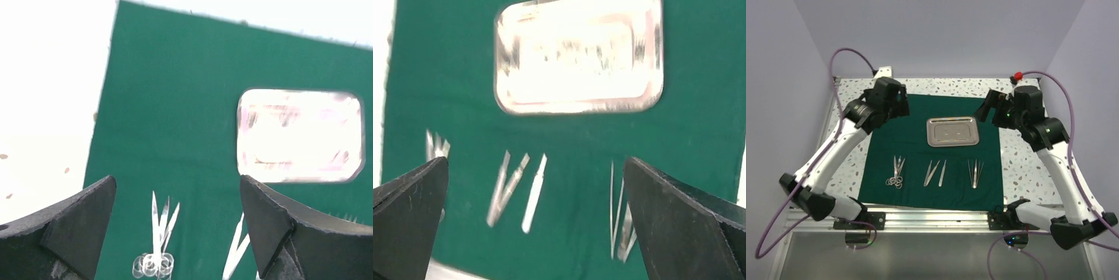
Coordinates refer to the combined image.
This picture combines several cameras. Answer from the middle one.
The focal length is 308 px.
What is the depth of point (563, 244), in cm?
45.0
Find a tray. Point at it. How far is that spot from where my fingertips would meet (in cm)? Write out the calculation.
Where the fingertips would meet: at (535, 165), depth ~ 14.9 cm
Tray: at (579, 47), depth ~ 44.2 cm
Forward = object depth - fingertip depth = 44.2 - 14.9 = 29.3 cm
Right of the fingertips ~ 6.1 cm
Down from the fingertips ~ -13.3 cm
Total distance = sqrt(forward**2 + right**2 + down**2) = sqrt(29.3**2 + 6.1**2 + (-13.3)**2) = 32.8 cm
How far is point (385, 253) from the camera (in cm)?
8.9
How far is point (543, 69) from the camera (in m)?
0.47
